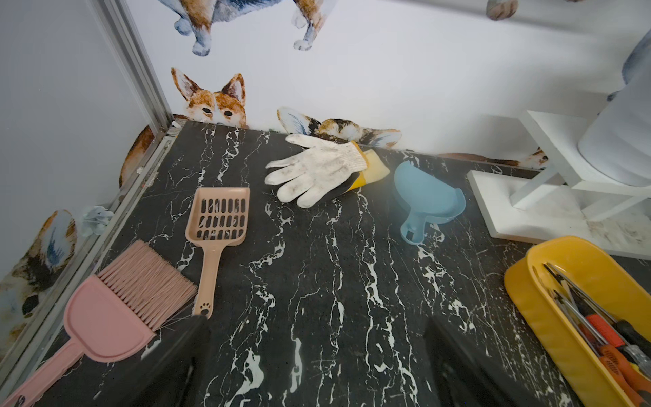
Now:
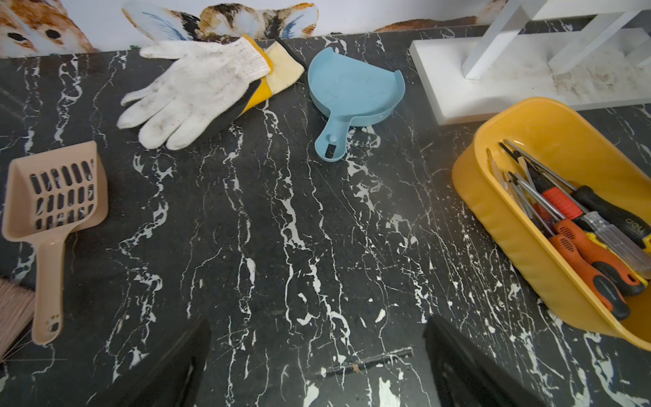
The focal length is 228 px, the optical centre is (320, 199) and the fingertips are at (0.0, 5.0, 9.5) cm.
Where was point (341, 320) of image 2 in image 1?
[410, 378]
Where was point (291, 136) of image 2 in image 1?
[376, 217]
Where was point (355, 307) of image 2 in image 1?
[422, 370]
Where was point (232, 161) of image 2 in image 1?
[332, 224]
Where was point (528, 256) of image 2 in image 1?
[578, 368]
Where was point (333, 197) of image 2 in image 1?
[406, 272]
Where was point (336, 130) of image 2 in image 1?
[414, 222]
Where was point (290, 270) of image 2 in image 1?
[371, 321]
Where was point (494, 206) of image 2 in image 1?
[545, 315]
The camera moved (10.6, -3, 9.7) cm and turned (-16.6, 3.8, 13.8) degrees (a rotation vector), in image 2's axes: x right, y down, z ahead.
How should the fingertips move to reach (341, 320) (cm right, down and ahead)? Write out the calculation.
Match in image 1: (410, 378)
Lens distortion: small
Without the rotation = (410, 378) rotated by (16.6, -3.8, -13.8) degrees = (408, 267)
Disparity in x = 408 - 341 = 67 px
Pixels from centre = 408 - 320 = 88 px
Depth = (focal length * move right - pixels from centre * move ahead) / disparity = (228 * 10.6 - 88 * 9.7) / 67 = (2416.8 - 853.6) / 67 = 1563.2 / 67 = 23.3 cm
Right of the camera: about 2.2 cm
Down from the camera: about 11.7 cm
Offset = (right, down, depth) - fingertips = (2.2, 11.7, 23.3) - (0.0, 5.0, 9.5) = (2.2, 6.7, 13.8) cm
Between the fingers? no
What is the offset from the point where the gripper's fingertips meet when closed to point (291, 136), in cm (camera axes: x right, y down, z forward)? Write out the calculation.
Match in image 1: (376, 217)
Lens distortion: small
Without the rotation = (376, 217) rotated by (16.6, -3.8, -13.8) degrees = (356, 139)
Disparity in x = 356 - 291 = 65 px
Pixels from centre = 356 - 320 = 36 px
Depth = (focal length * move right - pixels from centre * move ahead) / disparity = (228 * 10.6 - 36 * 9.7) / 65 = (2416.8 - 349.2) / 65 = 2067.6 / 65 = 31.8 cm
Right of the camera: about -4.1 cm
Down from the camera: about -8.2 cm
Offset = (right, down, depth) - fingertips = (-4.1, -8.2, 31.8) - (0.0, 5.0, 9.5) = (-4.1, -13.2, 22.3) cm
Between the fingers? no
